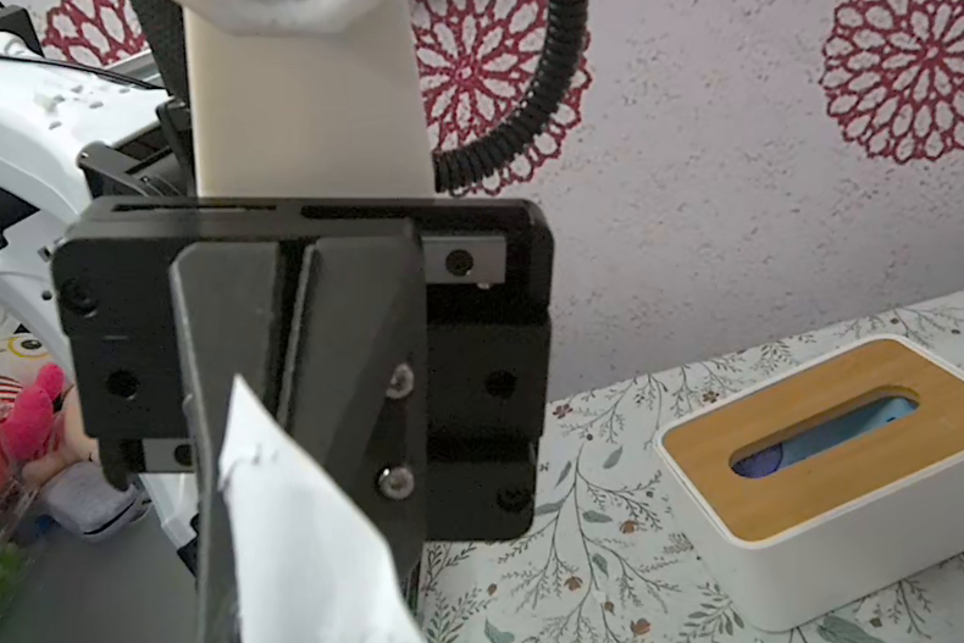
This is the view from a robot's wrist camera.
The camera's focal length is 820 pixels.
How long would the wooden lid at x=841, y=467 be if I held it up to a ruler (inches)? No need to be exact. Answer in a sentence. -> Tip to tip, the wooden lid at x=841, y=467 measures about 7 inches.
